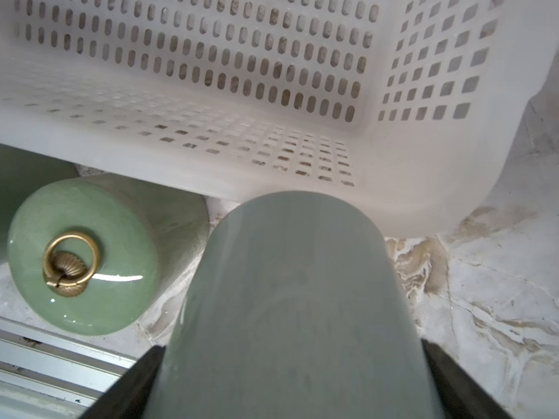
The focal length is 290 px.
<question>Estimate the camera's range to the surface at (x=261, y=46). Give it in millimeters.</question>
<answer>198 mm.</answer>
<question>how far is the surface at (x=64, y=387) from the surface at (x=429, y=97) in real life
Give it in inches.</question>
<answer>14.4 in.</answer>
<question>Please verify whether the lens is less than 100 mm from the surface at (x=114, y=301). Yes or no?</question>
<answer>No.</answer>
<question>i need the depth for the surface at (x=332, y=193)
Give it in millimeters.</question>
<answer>120 mm.</answer>
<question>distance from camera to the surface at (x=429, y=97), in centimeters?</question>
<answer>14.0 cm.</answer>
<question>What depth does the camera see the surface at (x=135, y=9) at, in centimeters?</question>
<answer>20.4 cm.</answer>
